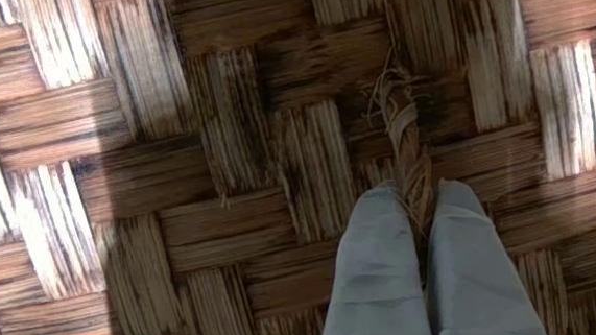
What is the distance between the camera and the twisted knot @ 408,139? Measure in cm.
12.5 cm.

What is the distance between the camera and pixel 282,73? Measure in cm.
13.5 cm.

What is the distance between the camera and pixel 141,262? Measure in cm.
14.5 cm.

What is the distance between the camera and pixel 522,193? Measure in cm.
14.2 cm.

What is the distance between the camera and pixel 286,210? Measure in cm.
14.2 cm.

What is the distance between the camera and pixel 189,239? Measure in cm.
14.4 cm.

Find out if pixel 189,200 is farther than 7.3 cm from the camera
Yes.

